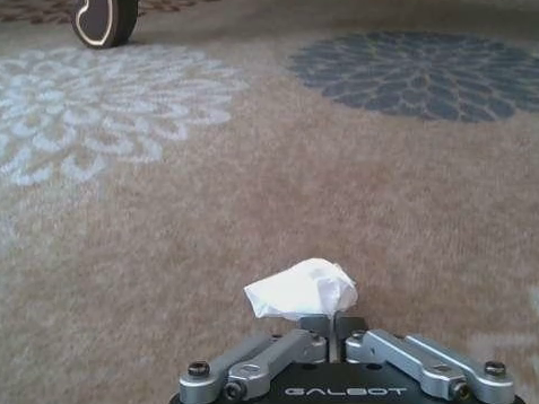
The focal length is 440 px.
Question: I'm about to grab the paper. How wide is it? Use a full sentence.
Answer: The paper measures 25 mm across.

Question: Please, the length of the paper? Use a full sentence.
Answer: The longest side of the paper is approximately 48 mm.

Question: What distance separates the curved table leg seen at 106,8 from the camera? Use a full sentence.
Answer: The curved table leg seen at 106,8 is at a depth of 642 mm.

